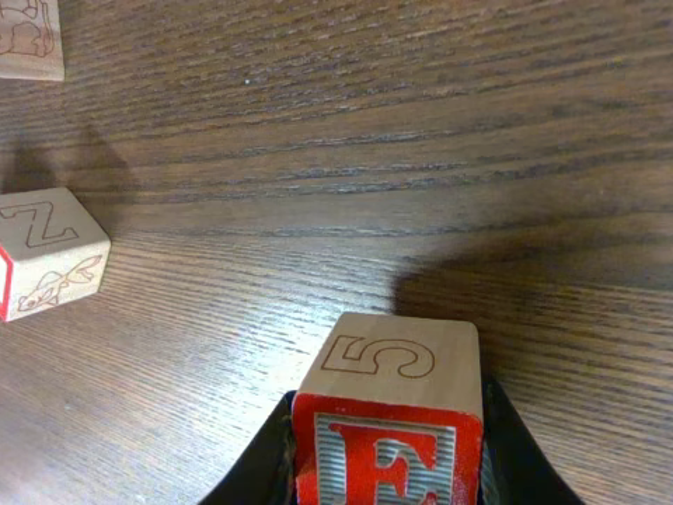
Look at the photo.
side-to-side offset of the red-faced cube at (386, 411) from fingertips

right by 0.002 m

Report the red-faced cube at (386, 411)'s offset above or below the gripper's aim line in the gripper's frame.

up by 0.019 m

